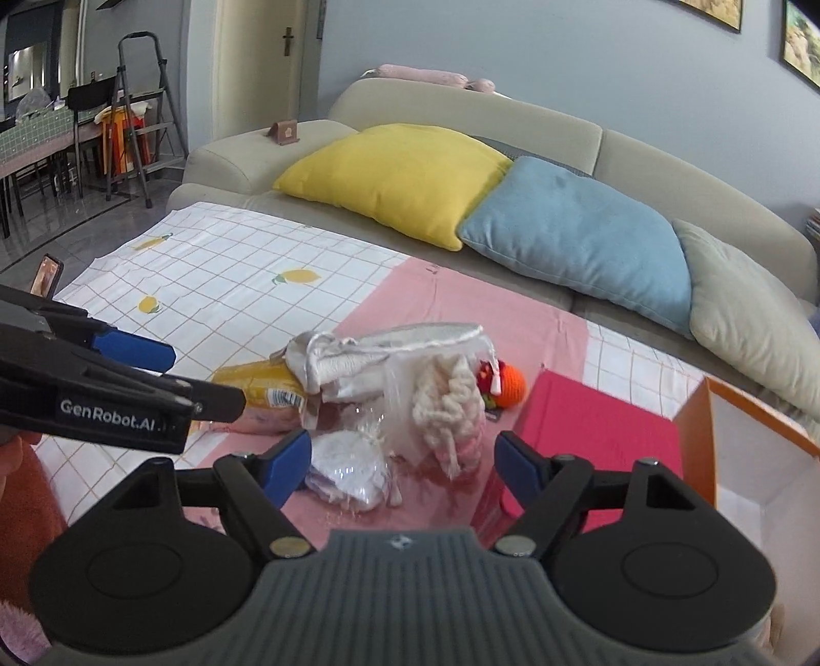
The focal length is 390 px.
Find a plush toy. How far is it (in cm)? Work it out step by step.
Pixel: (513, 384)
Endpoints: (500, 360), (503, 408)
Size in the image = sqrt((503 - 500)^2 + (408 - 360)^2) = 48 px
True size: about 4.8 cm
Depth = focal length * true size / size in the image = 390 * 4.8 / 48 = 39.0 cm
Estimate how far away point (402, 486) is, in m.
0.302
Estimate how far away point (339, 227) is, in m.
0.680
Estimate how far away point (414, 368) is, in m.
0.283
